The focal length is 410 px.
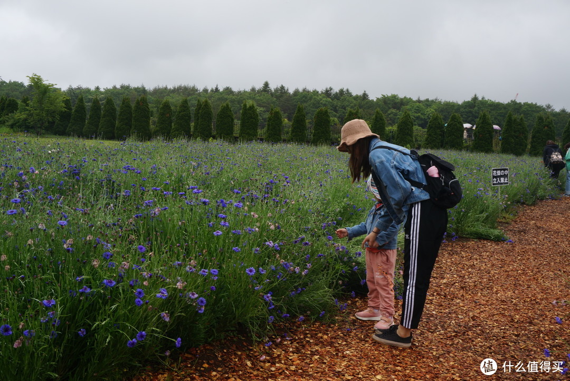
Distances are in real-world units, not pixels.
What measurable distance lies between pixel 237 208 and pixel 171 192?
0.64 m

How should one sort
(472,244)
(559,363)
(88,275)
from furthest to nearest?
(472,244) > (559,363) > (88,275)

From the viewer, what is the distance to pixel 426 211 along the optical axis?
2.57m

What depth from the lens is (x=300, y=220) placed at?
380 centimetres

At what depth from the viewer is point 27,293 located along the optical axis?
2.01 meters

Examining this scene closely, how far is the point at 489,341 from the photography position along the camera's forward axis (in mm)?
3053

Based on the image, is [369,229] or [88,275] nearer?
[88,275]

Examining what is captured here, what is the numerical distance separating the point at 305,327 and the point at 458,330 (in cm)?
126

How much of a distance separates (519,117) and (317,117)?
43.3 feet

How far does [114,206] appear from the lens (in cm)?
371

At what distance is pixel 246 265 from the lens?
263cm

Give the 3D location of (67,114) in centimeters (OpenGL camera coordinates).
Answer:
(-1456, 510, -2711)

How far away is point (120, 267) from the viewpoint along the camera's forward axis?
2062 mm

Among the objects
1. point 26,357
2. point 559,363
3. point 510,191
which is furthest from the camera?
point 510,191

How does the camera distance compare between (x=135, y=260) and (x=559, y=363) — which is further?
(x=559, y=363)

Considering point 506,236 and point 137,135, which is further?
point 137,135

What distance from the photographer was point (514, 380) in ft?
8.30

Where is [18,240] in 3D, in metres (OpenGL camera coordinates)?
(-1.49, -0.28, -2.27)

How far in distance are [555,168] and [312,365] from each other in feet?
45.1

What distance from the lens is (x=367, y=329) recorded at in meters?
3.18

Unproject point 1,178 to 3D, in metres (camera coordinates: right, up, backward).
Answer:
(-2.84, 0.12, -4.06)

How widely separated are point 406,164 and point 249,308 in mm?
1374

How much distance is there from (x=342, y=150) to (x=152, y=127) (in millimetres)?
24280
